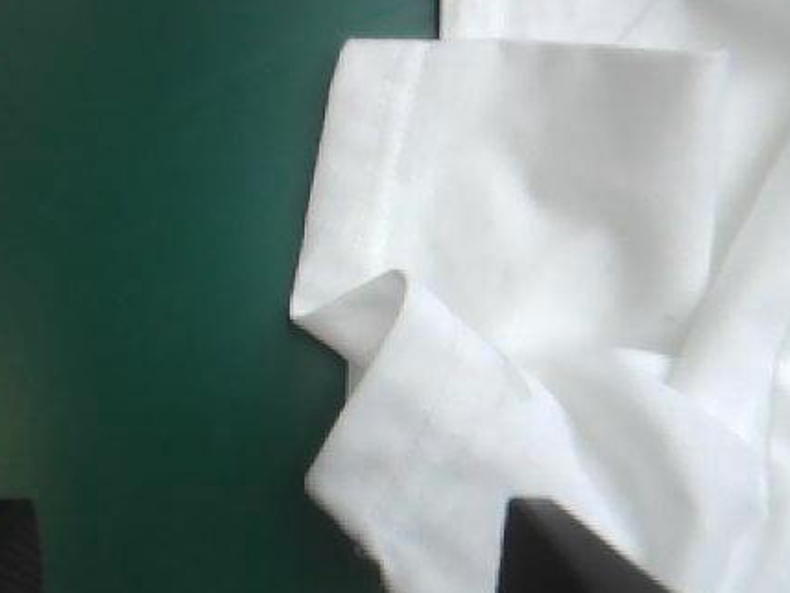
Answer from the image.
1. Tell me the along-axis distance from the gripper's tips to the folded sleeve hem at [423, 405]. Use cm.
8.1
2. Measure the sideways offset of the folded sleeve hem at [423, 405] from the jaws. Use cm. Count right as positive.
3.4
